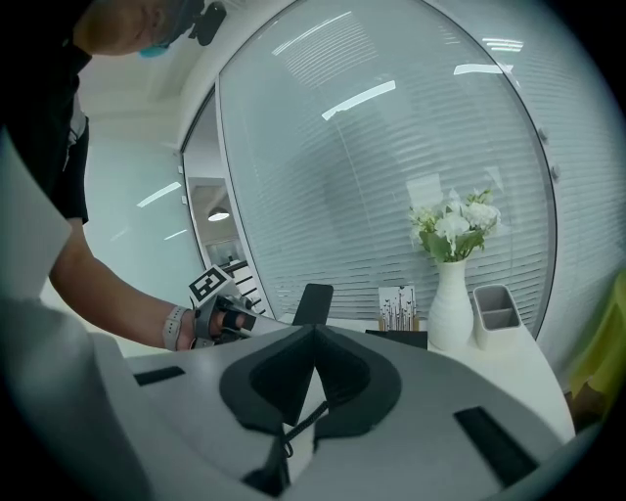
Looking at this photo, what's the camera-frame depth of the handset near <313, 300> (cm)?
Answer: 20.8 cm
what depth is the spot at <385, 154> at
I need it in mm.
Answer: 316 mm
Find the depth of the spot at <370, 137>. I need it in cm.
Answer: 32.1 cm
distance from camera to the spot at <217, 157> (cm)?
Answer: 157.2 cm
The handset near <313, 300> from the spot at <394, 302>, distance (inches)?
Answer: 9.6 in
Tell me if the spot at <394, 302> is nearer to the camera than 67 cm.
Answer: Yep
